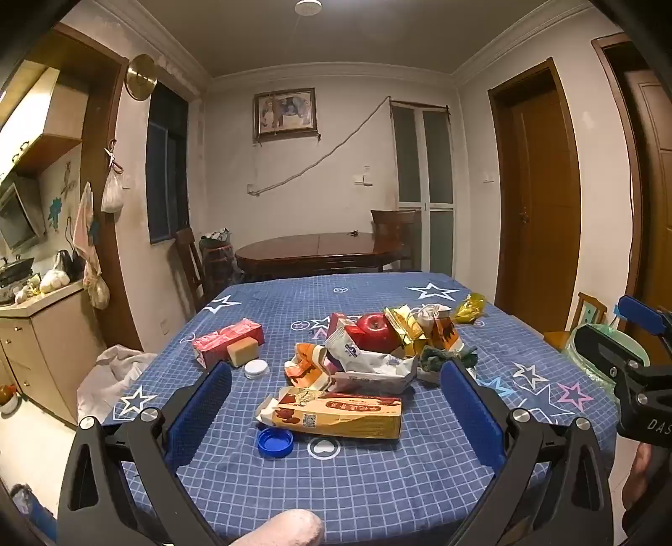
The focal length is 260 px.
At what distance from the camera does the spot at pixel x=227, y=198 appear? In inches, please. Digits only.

89.7

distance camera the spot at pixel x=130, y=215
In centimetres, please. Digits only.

119.2

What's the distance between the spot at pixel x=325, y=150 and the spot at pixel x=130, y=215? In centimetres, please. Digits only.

175.6

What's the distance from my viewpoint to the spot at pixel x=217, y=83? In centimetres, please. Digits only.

184.1

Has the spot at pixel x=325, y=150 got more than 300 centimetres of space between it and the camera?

no

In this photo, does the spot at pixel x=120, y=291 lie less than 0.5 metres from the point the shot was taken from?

no

